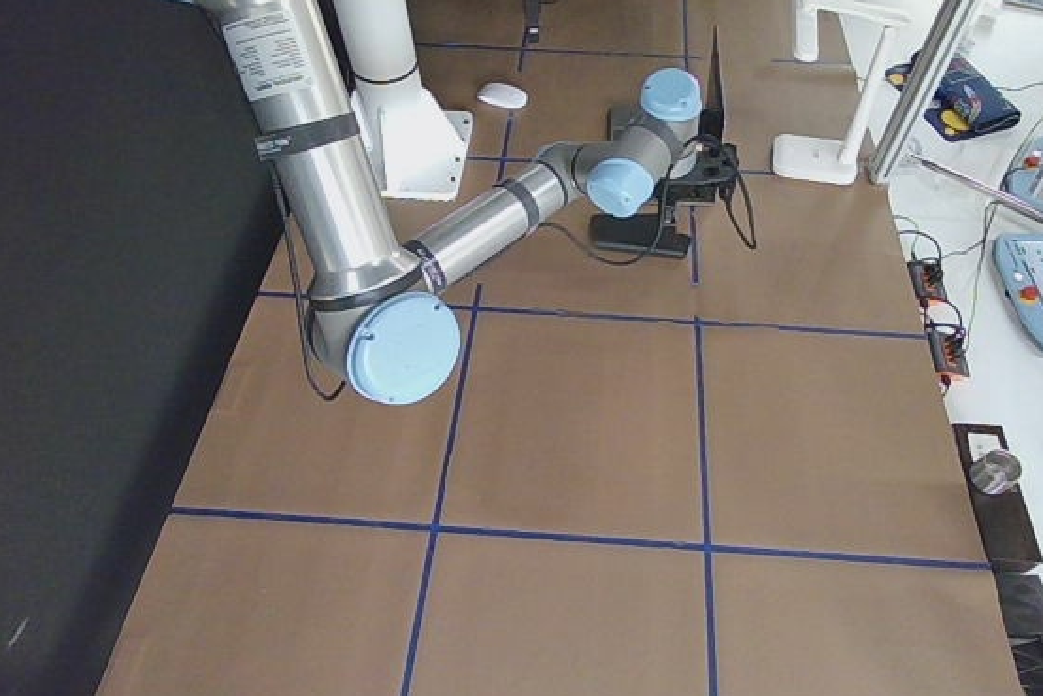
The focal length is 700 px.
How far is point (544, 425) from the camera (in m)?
1.120
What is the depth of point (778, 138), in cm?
151.5
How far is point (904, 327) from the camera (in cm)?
123.2
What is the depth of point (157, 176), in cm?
107.1
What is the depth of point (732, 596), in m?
0.970
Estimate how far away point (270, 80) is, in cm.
59.6
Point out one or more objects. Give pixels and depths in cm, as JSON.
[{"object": "white computer mouse", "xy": [498, 93], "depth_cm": 157.8}, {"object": "aluminium frame post", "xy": [881, 168], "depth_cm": 141.3}, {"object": "black box with cylinder", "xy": [993, 470], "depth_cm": 108.5}, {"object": "blue patterned pouch", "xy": [966, 100], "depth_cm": 172.2}, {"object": "orange black connector block", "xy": [943, 321], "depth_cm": 136.2}, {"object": "white desk lamp", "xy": [819, 159], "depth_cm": 145.2}]
